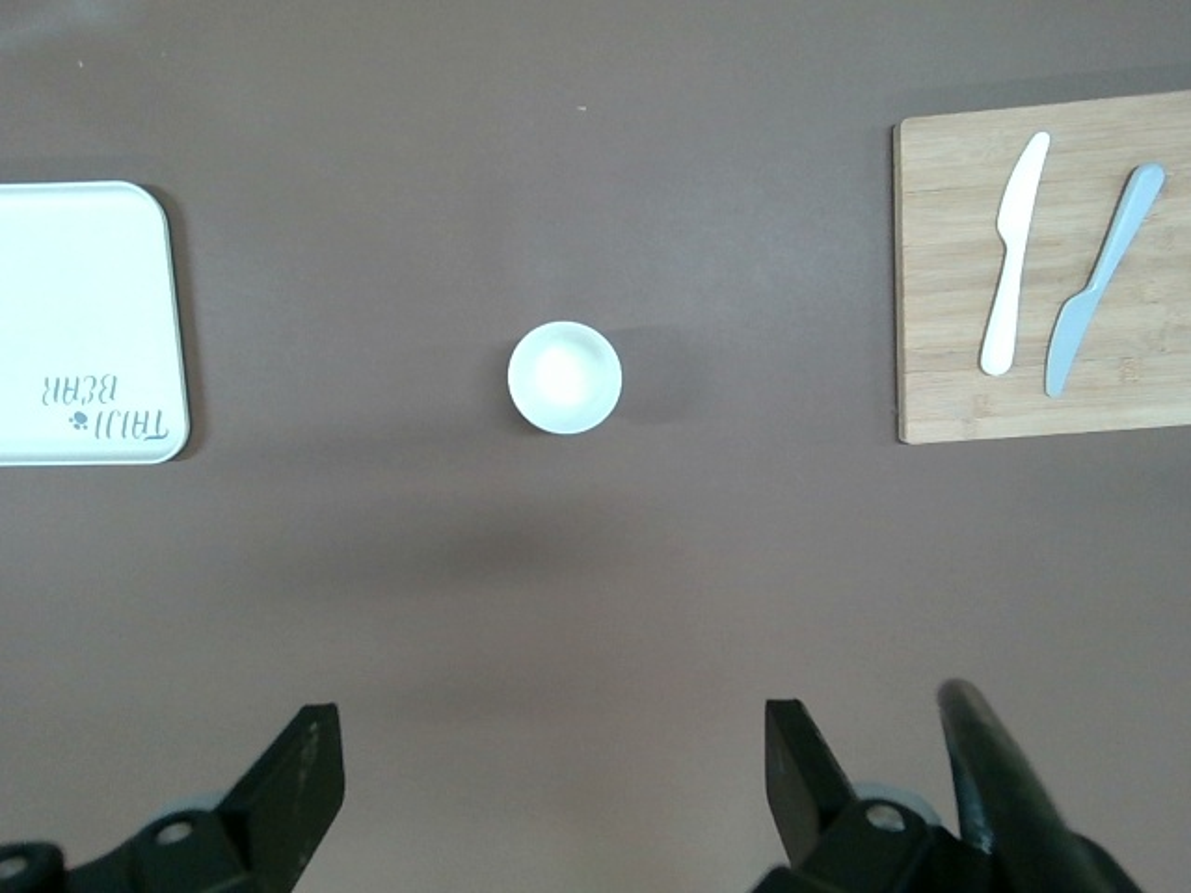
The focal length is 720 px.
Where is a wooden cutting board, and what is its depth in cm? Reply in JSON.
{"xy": [953, 159], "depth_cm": 51.7}
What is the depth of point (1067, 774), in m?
0.606
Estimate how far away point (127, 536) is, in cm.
60.4
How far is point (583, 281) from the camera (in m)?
0.556
